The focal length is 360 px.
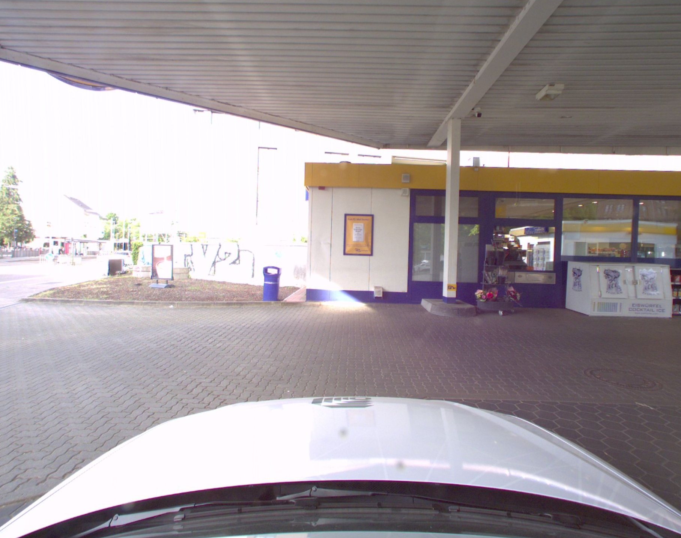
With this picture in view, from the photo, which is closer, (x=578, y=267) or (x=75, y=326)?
(x=75, y=326)

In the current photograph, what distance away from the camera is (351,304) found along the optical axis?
9.24 metres

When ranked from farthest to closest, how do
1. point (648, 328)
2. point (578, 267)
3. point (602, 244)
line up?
1. point (602, 244)
2. point (578, 267)
3. point (648, 328)

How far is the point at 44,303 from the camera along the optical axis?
10677mm

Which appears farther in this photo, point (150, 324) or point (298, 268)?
point (298, 268)

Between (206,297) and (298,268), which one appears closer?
(206,297)

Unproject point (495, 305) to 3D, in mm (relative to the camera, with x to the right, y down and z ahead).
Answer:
(3433, 795, 8153)

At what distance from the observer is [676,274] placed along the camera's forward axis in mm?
8718

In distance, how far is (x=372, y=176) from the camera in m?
9.20

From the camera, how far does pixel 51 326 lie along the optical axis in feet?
24.9

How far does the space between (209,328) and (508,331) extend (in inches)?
219

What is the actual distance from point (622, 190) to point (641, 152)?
8.99 ft

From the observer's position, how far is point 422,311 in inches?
328

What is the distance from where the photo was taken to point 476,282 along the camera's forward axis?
9279 mm

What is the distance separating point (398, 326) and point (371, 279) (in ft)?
8.26

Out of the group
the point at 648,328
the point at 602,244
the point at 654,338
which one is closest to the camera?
the point at 654,338

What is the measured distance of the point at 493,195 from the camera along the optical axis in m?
9.23

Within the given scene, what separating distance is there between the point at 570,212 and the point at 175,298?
13.2m

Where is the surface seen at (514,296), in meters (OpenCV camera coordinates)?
(3.89, 0.61, 8.21)

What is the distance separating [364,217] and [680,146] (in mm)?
9591

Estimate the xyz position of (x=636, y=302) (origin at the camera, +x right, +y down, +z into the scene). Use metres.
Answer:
(6.68, 0.73, 8.30)

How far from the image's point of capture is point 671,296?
27.3ft

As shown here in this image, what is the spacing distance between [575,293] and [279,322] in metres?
7.07
